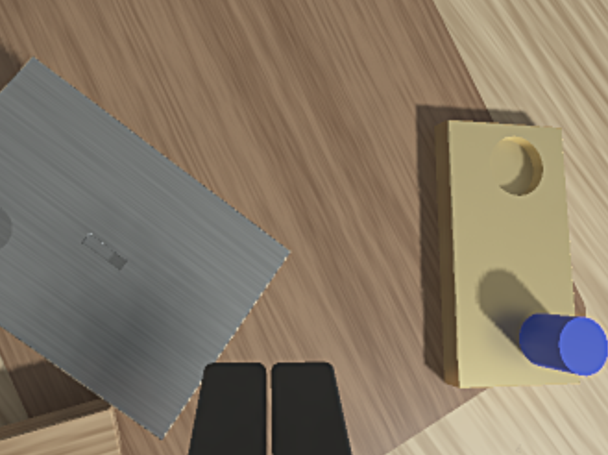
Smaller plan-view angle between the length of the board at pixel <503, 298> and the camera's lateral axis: 90°
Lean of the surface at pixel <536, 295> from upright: 90°
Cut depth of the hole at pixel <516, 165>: 0.3 inches
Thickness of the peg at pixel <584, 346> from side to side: 1.0 inches
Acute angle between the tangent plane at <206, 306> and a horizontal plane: 0°
